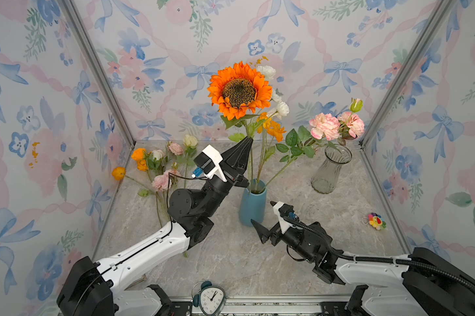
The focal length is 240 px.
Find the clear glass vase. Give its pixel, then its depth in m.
(324, 179), 1.065 m
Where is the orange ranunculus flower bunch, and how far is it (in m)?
(138, 154), 1.118 m
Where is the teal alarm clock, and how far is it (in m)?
(211, 298), 0.753 m
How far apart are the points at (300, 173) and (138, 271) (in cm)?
83.9
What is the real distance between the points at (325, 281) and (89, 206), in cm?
84.6
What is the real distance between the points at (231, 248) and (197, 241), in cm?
36.2
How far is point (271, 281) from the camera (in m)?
0.825
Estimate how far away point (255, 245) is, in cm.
90.0
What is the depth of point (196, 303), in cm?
74.6
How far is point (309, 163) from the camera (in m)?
1.157
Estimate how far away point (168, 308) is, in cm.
67.8
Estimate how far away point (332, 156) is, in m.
0.955
